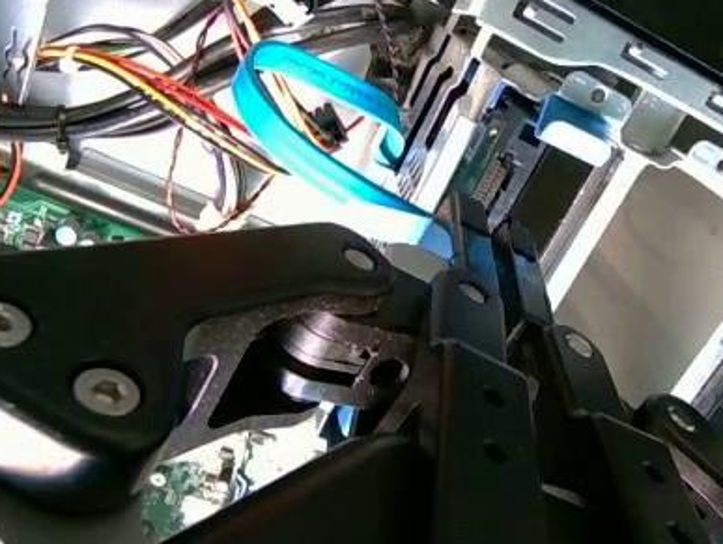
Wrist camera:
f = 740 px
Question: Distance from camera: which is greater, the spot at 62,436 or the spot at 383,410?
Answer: spot at 383,410

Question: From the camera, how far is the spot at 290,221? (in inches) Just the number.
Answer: 13.1

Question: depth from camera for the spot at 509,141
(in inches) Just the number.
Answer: 6.7

